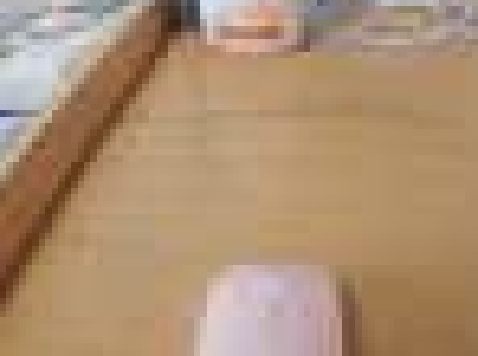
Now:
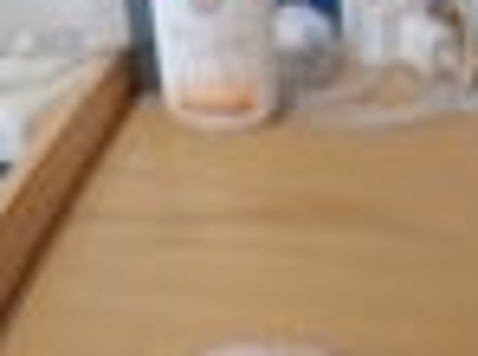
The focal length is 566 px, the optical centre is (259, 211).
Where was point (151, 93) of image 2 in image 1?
[188, 29]
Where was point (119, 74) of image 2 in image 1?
[158, 11]
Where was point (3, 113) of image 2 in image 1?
[42, 61]
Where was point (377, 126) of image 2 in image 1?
[393, 50]
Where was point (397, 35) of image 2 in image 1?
out of view
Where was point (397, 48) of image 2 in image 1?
out of view
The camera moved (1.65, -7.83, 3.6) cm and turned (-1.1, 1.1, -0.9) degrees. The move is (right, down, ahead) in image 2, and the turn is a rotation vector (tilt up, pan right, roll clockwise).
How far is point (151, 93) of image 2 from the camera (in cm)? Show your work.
Match in image 1: (188, 29)
Lens distortion: too large to triangulate
Depth by eye ≈ 46.7 cm
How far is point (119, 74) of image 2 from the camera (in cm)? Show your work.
Match in image 1: (158, 11)
Lens distortion: too large to triangulate
Depth by eye ≈ 44.1 cm
